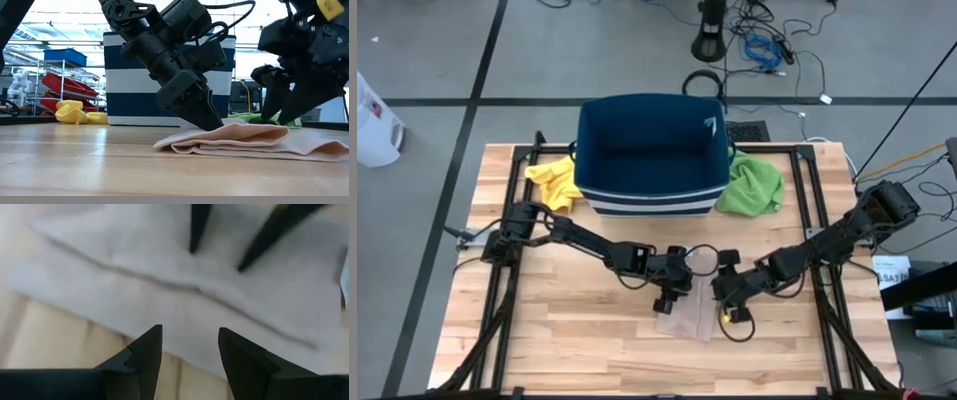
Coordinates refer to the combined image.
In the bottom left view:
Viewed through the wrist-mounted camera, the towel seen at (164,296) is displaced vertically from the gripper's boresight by 1.1 centimetres up.
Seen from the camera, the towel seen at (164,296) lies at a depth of 14.0 centimetres.
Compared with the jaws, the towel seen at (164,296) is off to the left.
